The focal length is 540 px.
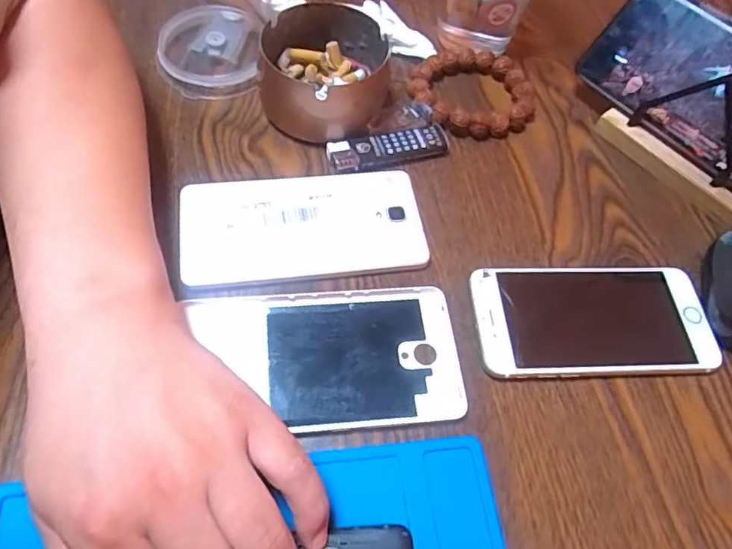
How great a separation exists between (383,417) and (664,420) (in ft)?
0.50

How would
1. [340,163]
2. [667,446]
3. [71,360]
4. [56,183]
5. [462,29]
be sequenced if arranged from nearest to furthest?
1. [71,360]
2. [56,183]
3. [667,446]
4. [340,163]
5. [462,29]

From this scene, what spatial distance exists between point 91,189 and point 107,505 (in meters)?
0.15

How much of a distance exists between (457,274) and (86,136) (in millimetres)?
215

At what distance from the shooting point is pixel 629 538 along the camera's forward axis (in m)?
0.26

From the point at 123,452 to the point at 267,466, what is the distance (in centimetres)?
5.5

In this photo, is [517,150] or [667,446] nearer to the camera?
[667,446]

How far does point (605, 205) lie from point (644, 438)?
0.15 m

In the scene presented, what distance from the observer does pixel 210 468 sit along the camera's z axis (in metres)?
0.20

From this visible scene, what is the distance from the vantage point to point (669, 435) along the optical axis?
29.1 cm

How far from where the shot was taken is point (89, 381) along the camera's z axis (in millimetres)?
217

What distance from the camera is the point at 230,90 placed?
38.4 centimetres

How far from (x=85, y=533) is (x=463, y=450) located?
16.9 centimetres

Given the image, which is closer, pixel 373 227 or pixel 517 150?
pixel 373 227

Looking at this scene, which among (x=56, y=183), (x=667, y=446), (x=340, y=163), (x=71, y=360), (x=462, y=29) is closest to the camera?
(x=71, y=360)

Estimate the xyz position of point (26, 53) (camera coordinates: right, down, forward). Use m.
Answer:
(-0.174, -0.114, 0.275)

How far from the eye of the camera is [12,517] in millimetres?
239

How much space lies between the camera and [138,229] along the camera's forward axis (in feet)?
0.88

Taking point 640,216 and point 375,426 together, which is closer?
point 375,426

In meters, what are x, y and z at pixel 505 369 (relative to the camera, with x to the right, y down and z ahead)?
(0.074, 0.051, 0.290)

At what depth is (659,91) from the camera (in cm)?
37.6

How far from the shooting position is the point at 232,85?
38.1 centimetres

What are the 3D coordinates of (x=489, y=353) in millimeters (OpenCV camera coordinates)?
(67, 43, 295)
